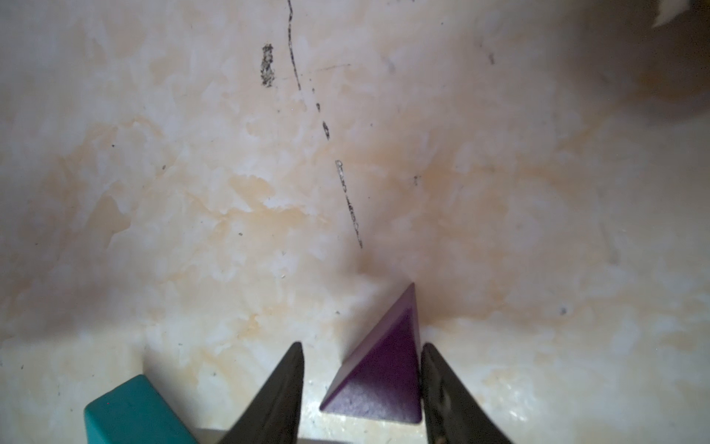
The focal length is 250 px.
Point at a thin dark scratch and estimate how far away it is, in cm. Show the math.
Position in the image: (338, 164)
Edge pixels: (338, 159), (362, 247)
Span in the image = sqrt((362 - 338)^2 + (247 - 159)^2) = 91 px
Actual span: about 4.3 cm
Depth = focal length * actual span / span in the image = 250 * 4.3 / 91 = 11.8 cm
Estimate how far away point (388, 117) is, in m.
0.12
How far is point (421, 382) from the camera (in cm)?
9.3
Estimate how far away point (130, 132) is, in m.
0.16
